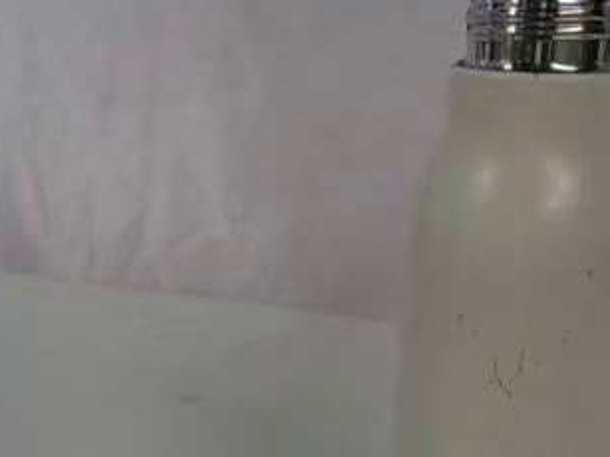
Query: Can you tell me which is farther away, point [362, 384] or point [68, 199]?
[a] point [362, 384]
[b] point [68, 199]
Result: b
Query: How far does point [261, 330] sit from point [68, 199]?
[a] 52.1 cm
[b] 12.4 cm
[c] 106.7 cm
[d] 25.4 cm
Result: d
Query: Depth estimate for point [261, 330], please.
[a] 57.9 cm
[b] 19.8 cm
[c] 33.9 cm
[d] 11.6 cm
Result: a
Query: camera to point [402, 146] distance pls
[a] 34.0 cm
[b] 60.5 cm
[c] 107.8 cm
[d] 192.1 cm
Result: b
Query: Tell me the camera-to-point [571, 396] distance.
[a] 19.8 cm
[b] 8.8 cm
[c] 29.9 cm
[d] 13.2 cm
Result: a
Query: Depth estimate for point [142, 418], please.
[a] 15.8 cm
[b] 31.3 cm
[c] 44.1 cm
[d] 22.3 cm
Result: c
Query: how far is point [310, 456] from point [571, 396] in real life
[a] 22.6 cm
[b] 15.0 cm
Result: a
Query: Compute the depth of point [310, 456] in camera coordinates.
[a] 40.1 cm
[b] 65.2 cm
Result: a
